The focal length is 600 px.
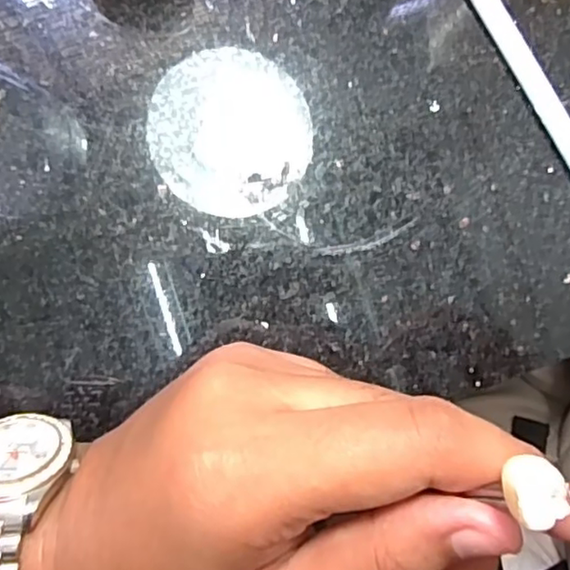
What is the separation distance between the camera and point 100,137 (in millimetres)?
212

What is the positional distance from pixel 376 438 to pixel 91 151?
15.0 cm

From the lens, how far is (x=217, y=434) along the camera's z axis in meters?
0.126

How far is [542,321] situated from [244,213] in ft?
0.380

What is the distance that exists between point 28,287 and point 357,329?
119mm

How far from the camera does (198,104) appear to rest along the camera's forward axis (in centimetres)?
21.5

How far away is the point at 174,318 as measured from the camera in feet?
0.708

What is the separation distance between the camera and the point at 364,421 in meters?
0.122

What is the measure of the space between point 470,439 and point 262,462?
1.58 inches

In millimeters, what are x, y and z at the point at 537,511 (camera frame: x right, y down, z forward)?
(41, 37, 105)

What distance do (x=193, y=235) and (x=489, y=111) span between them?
120mm

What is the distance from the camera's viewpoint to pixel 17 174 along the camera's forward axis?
0.210 meters

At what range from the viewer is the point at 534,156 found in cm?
22.6

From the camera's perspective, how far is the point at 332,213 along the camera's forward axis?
0.220 meters

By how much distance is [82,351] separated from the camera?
0.214m

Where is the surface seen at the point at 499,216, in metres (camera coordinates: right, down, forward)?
(0.080, -0.026, 0.225)

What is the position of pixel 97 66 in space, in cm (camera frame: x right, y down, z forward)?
(-7.0, -8.1, 21.1)

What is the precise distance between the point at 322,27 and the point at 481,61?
6.2 centimetres
